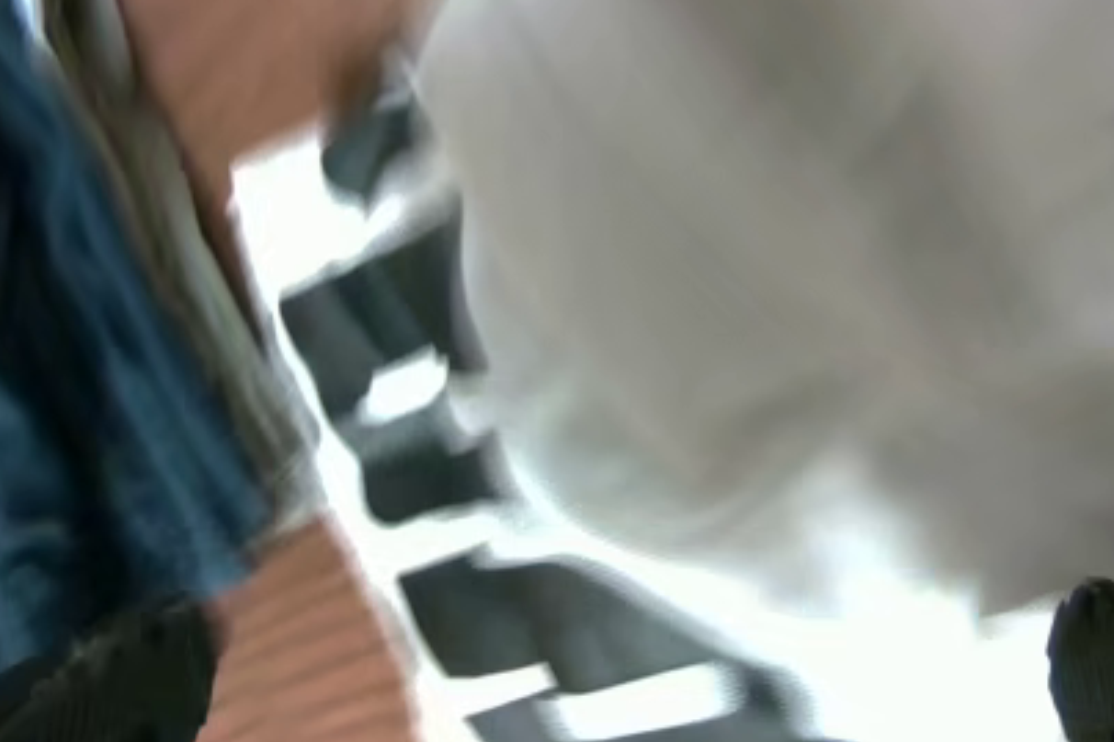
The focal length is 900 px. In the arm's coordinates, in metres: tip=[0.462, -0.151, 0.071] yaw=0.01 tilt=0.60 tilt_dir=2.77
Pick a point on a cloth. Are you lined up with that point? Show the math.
Cloth: at (4, 489)
Where the gripper would land if lowered vertically: (861, 418)
Offset right in the image: about -0.188 m
Offset up in the image: about -0.038 m
Image right, in the arm's axes = (cos(yaw), sin(yaw)) = (cos(0.01), sin(0.01)) = (1.000, 0.010)
Image up, in the arm's axes = (-sin(yaw), cos(yaw)) = (-0.010, 1.000)
Move = offset right * image right + offset up * image up = -0.188 * (1.000, 0.010) + (-0.038) * (-0.010, 1.000) = (-0.188, -0.040) m
New position = tip + move = (0.462, -0.151) + (-0.188, -0.040) = (0.274, -0.191) m
Length of the move = sqrt((-0.188)^2 + (-0.040)^2) = 0.192 m
Lined up (within 0.02 m)? 0.192 >= 0.02, so no
